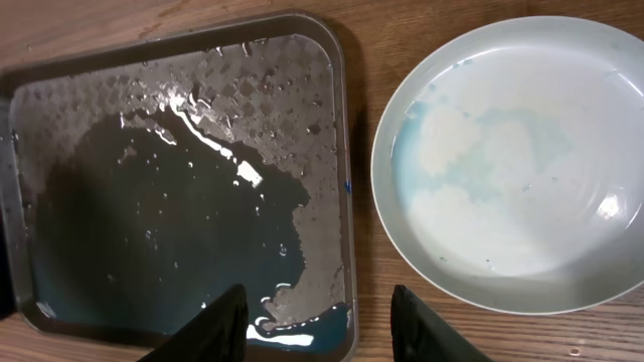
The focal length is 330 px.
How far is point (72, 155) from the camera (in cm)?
34.6
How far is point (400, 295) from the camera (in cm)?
8.6
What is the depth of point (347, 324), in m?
0.274
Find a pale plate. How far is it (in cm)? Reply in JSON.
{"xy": [503, 160], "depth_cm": 22.6}
